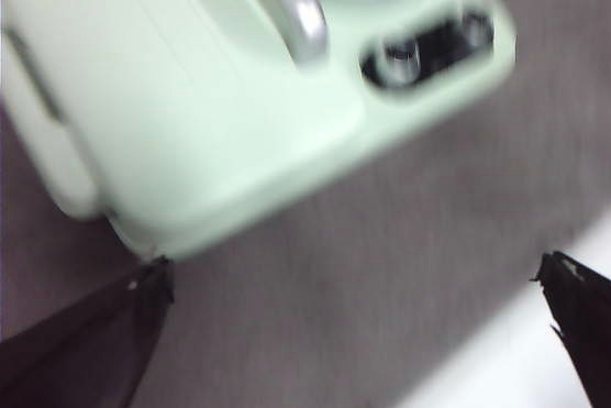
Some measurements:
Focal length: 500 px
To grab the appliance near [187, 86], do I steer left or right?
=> Left, that's it.
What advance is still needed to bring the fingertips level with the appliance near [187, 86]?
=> 7.4 in forward.
